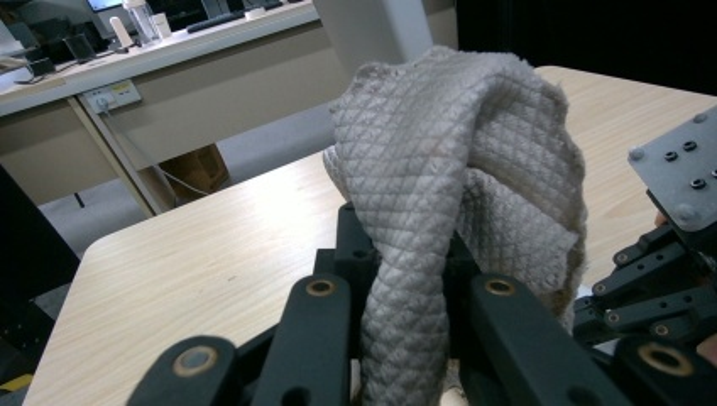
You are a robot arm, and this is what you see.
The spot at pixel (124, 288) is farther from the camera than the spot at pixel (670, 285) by 20.4 cm.
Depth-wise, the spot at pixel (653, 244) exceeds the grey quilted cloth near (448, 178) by 13.0 cm.
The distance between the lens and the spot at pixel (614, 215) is 33.4 cm.
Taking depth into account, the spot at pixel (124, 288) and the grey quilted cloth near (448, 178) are 44.4 cm apart.
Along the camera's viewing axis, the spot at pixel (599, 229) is 32.5 cm out.
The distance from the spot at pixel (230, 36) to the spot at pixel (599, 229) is 145.6 cm.
